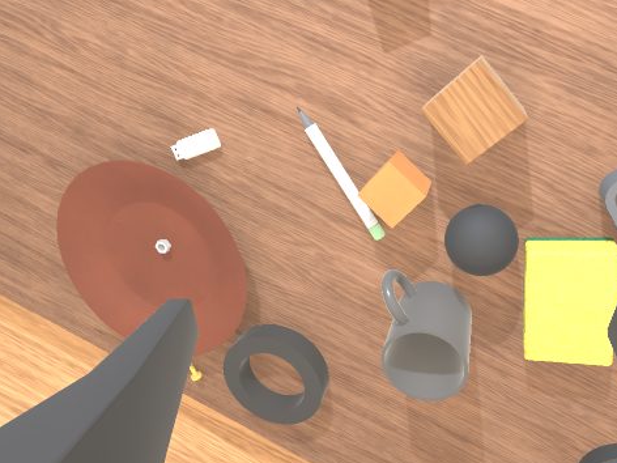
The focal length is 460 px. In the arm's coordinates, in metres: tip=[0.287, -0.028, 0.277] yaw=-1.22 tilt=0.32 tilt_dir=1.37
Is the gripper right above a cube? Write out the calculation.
Cube: pixel (395, 190)
Spot straight below the gripper: (465, 112)
Error right in the image ≈ -0.048 m
Error up in the image ≈ -0.063 m
Image right, in the arm's axes = (cos(yaw), sin(yaw)) = (cos(-1.22), sin(-1.22)) = (0.344, -0.939)
Image up, in the arm's axes = (-sin(yaw), cos(yaw)) = (0.939, 0.344)
Move = error right × image right + error up × image up = -0.048 × (0.344, -0.939) + (-0.063) × (0.939, 0.344) = (-0.076, 0.023) m
Target = tip + move = (0.287, -0.028) + (-0.076, 0.023) = (0.211, -0.005) m
Length of the move = √((-0.076)² + 0.023²) = 0.079 m
Lined up (within 0.02 m)? 0.079 ≥ 0.02, so no
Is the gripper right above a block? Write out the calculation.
Block: pixel (475, 111)
Spot straight below the gripper: (465, 112)
Error right in the image ≈ 0.007 m
Error up in the image ≈ 0.001 m
Image right, in the arm's axes = (cos(yaw), sin(yaw)) = (cos(-1.22), sin(-1.22)) = (0.344, -0.939)
Image up, in the arm's axes = (-sin(yaw), cos(yaw)) = (0.939, 0.344)
Move = error right × image right + error up × image up = 0.007 × (0.344, -0.939) + 0.001 × (0.939, 0.344) = (0.003, -0.006) m
Target = tip + move = (0.287, -0.028) + (0.003, -0.006) = (0.290, -0.034) m
Length of the move = √(0.003² + (-0.006)²) = 0.007 m
Lined up (within 0.02 m)? 0.007 < 0.02, so yes
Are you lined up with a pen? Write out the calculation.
Pen: pixel (341, 175)
Spot straight below the gripper: (465, 112)
Error right in the image ≈ -0.099 m
Error up in the image ≈ -0.065 m
Image right, in the arm's axes = (cos(yaw), sin(yaw)) = (cos(-1.22), sin(-1.22)) = (0.344, -0.939)
Image up, in the arm's axes = (-sin(yaw), cos(yaw)) = (0.939, 0.344)
Move = error right × image right + error up × image up = -0.099 × (0.344, -0.939) + (-0.065) × (0.939, 0.344) = (-0.095, 0.071) m
Target = tip + move = (0.287, -0.028) + (-0.095, 0.071) = (0.192, 0.043) m
Length of the move = √((-0.095)² + 0.071²) = 0.119 m
Lined up (within 0.02 m)? 0.119 ≥ 0.02, so no
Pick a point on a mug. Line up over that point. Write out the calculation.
Mug: pixel (426, 355)
Spot straight below the gripper: (465, 112)
Error right in the image ≈ -0.015 m
Error up in the image ≈ -0.227 m
Image right, in the arm's axes = (cos(yaw), sin(yaw)) = (cos(-1.22), sin(-1.22)) = (0.344, -0.939)
Image up, in the arm's axes = (-sin(yaw), cos(yaw)) = (0.939, 0.344)
Move = error right × image right + error up × image up = -0.015 × (0.344, -0.939) + (-0.227) × (0.939, 0.344) = (-0.218, -0.064) m
Target = tip + move = (0.287, -0.028) + (-0.218, -0.064) = (0.069, -0.092) m
Length of the move = √((-0.218)² + (-0.064)²) = 0.227 m
Already lined up (within 0.02 m)? 0.227 ≥ 0.02, so no
